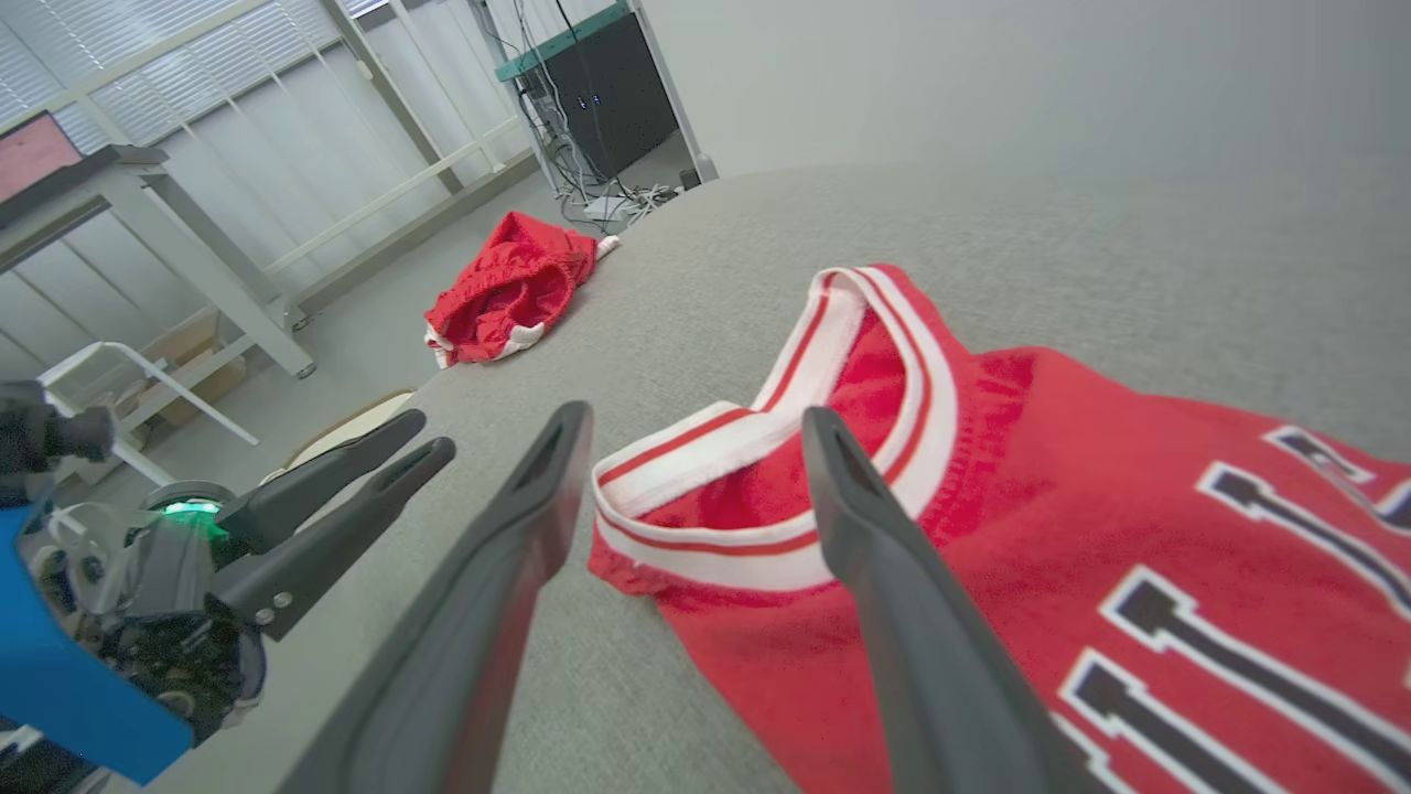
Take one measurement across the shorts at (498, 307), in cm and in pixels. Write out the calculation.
Physical size ≈ 15.0 cm
Edges: (450, 366), (563, 229)
Apparent size = sqrt((563 - 450)^2 + (366 - 229)^2) = 178 px
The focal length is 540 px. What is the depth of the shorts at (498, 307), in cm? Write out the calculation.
Distance = focal length * physical size / apparent size = 540 * 15.0 / 178 = 45.5 cm
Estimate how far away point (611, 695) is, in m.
0.180
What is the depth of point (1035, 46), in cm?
52.9
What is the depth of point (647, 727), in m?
0.168
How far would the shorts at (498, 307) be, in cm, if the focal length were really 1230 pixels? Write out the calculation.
Distance = focal length * physical size / apparent size = 1230 * 15.0 / 178 = 103.7 cm
